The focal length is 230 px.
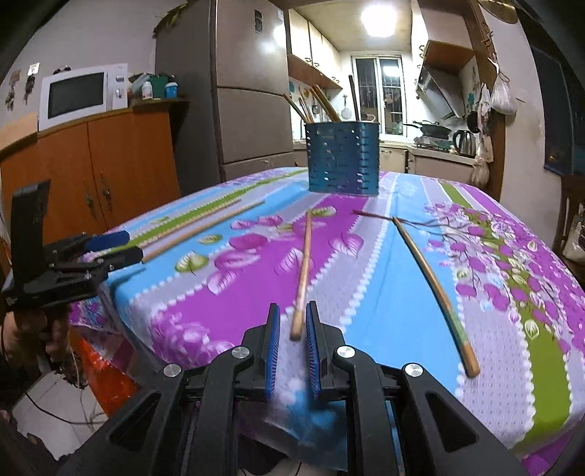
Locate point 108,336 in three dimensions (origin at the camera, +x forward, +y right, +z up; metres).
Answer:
(0.368, -0.432, -0.205)

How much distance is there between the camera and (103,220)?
0.641 metres

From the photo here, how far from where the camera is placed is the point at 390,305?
0.138 metres

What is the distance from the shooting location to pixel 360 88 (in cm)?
268.5

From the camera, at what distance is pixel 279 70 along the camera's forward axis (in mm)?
974

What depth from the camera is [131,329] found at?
0.159 metres

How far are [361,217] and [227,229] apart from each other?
0.178 m

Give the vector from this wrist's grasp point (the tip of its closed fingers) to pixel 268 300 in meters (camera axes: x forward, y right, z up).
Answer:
(0.026, -0.017, 0.001)

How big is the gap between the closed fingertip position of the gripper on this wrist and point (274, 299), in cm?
2.9

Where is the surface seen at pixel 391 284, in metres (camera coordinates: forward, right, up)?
(0.159, 0.076, -0.027)

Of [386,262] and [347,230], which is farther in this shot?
[347,230]

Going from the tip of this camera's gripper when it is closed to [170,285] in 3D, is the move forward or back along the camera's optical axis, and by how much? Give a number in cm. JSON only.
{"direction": "forward", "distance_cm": 4.7}

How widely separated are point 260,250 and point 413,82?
360.7cm

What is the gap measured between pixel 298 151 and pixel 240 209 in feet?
4.835

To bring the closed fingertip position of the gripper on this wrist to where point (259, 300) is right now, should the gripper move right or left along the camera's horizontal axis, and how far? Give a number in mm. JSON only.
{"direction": "left", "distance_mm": 24}

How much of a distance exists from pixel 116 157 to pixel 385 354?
0.998 meters

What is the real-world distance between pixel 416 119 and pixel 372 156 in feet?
10.465

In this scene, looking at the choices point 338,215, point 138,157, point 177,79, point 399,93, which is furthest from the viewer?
point 399,93

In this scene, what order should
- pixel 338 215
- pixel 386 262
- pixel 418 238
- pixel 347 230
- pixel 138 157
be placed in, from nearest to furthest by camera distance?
pixel 386 262
pixel 418 238
pixel 347 230
pixel 338 215
pixel 138 157

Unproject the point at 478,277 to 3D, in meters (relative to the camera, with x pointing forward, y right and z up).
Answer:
(0.146, 0.163, -0.024)

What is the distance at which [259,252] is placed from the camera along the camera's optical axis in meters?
0.221

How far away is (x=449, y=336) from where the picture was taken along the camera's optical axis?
105mm

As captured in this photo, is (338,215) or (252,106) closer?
(338,215)

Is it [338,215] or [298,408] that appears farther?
[338,215]

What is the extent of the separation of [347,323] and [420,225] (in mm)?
196

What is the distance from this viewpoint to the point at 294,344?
0.387ft

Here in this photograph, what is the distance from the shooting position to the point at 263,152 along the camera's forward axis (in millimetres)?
1040
